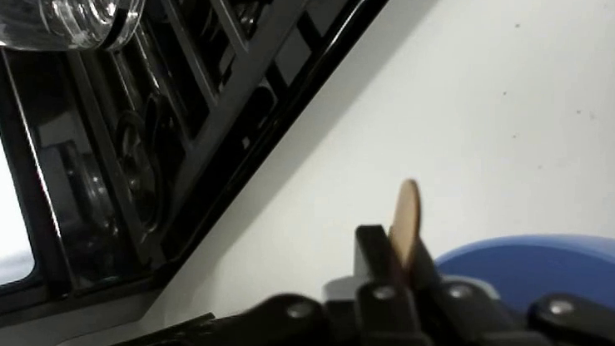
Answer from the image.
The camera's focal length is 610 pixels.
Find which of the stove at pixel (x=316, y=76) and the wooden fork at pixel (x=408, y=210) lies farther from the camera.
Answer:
stove
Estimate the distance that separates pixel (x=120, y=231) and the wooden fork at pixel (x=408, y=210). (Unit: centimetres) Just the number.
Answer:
46.7
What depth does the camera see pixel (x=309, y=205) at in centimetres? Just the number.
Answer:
39.5
